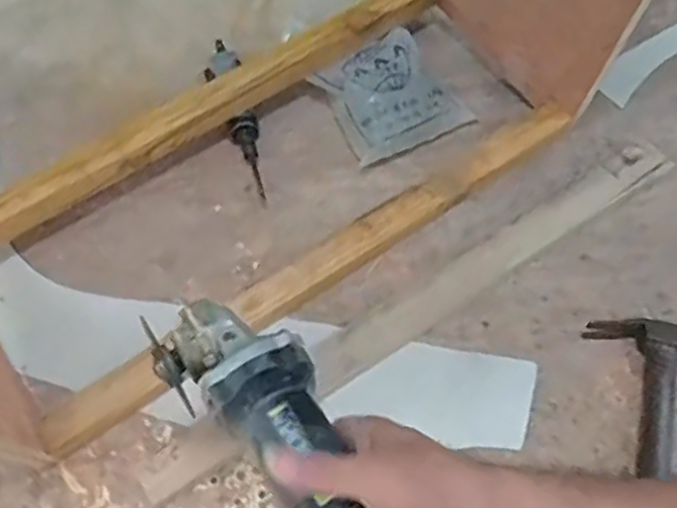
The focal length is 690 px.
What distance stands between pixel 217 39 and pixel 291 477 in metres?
0.726

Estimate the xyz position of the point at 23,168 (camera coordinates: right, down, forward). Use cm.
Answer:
(-40.2, -10.9, 88.4)

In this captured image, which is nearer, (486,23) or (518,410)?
(518,410)

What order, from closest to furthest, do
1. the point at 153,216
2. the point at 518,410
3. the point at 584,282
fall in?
the point at 518,410 → the point at 584,282 → the point at 153,216

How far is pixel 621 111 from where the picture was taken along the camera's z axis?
899 millimetres

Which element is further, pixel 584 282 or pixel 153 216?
pixel 153 216

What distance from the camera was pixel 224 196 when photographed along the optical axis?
86.6 cm

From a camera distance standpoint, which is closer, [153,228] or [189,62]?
[153,228]

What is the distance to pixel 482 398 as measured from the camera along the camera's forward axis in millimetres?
713

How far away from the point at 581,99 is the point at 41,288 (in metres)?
0.668

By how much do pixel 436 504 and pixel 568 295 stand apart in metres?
0.449

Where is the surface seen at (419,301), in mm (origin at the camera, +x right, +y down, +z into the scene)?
(90, 52, 770)

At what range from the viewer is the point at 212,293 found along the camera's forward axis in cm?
79.7

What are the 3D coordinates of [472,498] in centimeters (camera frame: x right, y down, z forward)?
(7.5, 13.6, 38.7)

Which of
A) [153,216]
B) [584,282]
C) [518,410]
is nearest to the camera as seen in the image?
[518,410]

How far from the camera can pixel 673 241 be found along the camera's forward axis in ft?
2.625

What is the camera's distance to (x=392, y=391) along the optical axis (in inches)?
28.03

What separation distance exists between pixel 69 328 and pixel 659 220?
69.3 cm

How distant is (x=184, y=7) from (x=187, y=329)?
0.682m

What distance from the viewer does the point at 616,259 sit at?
794 mm

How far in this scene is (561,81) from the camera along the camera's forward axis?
0.815 meters

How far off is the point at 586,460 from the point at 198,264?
0.473 m

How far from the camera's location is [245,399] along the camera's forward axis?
42.9 centimetres
